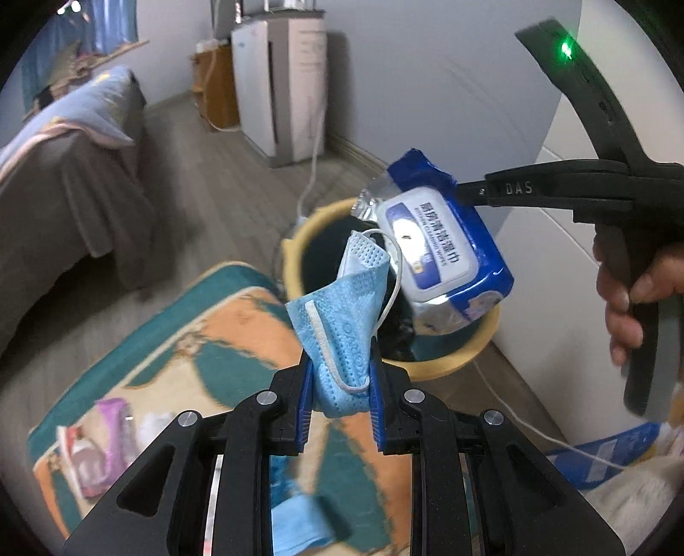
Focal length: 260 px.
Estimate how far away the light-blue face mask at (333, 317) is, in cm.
11.1
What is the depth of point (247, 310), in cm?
27.7
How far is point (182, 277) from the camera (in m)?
0.59
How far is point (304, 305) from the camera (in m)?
0.11
